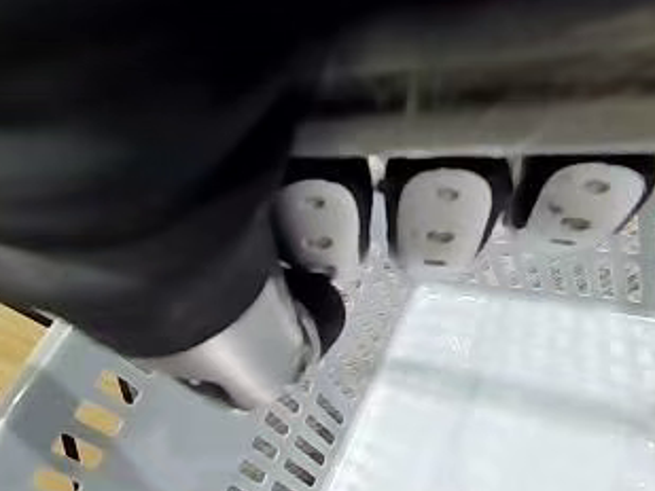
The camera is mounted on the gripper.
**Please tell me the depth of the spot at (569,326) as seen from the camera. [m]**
Estimated at 0.349 metres.

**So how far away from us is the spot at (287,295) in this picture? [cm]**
It's about 9.8 centimetres away.

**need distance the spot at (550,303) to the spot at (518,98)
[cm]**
About 32.1 centimetres.

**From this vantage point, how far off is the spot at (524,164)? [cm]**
9.2 centimetres.

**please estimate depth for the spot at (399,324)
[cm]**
I'd estimate 38.9 centimetres.

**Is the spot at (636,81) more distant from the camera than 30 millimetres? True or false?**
True.

